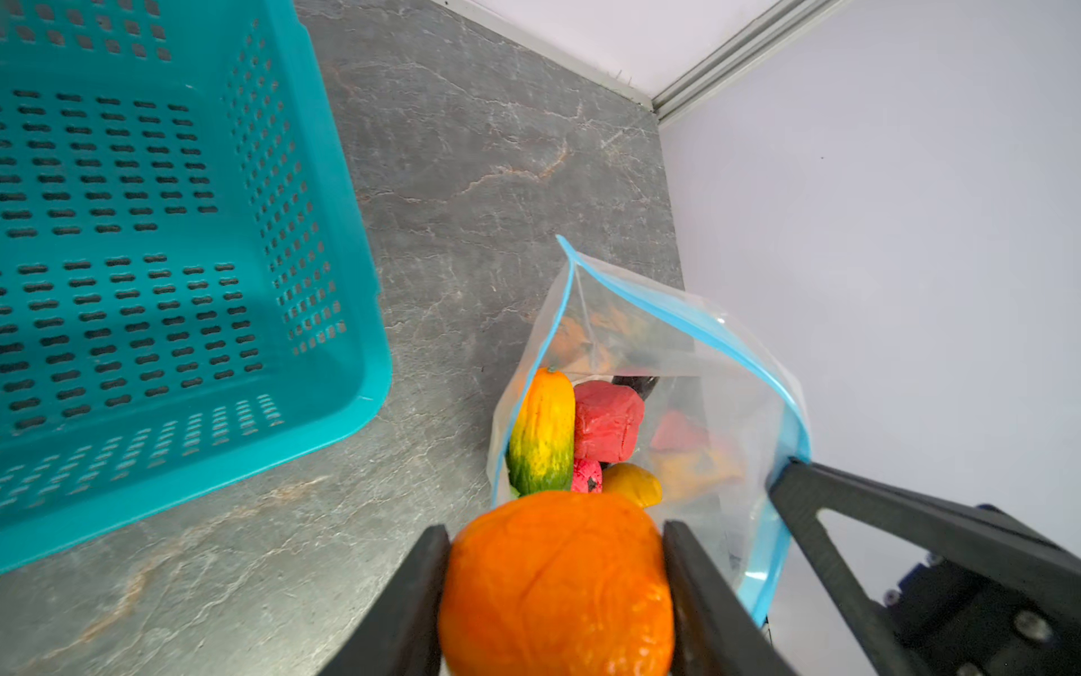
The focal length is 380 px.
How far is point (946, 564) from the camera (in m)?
0.13
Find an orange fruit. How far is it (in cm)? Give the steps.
Pixel: (557, 597)
Endpoints: (444, 583), (667, 583)
Apparent size = 667 - 444 = 223 px
Actual size ≈ 4.7 cm
Depth = focal length · actual size / apparent size = 380 · 4.7 / 223 = 8.0 cm
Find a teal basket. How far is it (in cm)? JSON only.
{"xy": [197, 357], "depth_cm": 23.2}
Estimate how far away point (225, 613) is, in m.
0.23
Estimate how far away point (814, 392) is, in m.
0.52
